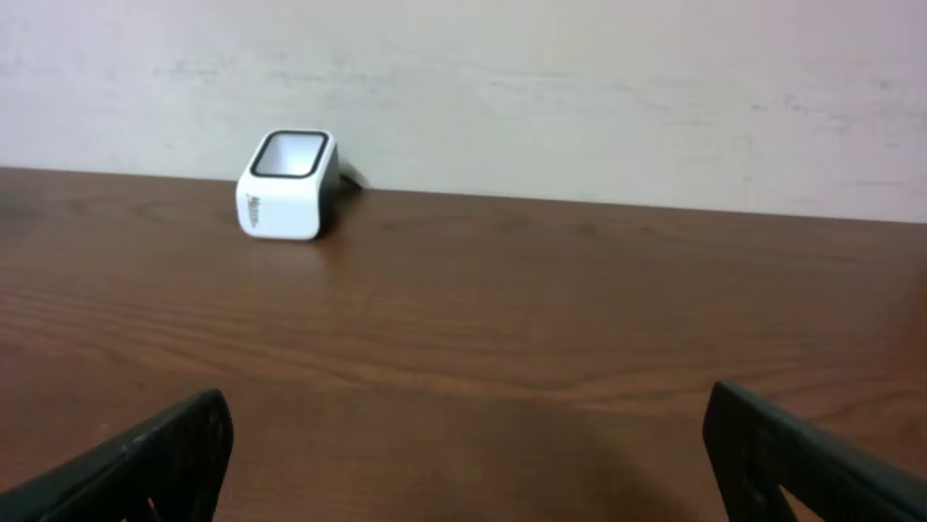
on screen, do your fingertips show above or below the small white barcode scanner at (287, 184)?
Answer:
below
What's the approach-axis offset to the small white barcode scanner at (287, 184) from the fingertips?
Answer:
39.0 cm
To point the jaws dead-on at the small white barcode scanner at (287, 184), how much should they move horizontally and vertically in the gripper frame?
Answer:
17.7 cm to the left and 5.8 cm down
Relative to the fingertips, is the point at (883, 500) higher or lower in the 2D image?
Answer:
lower
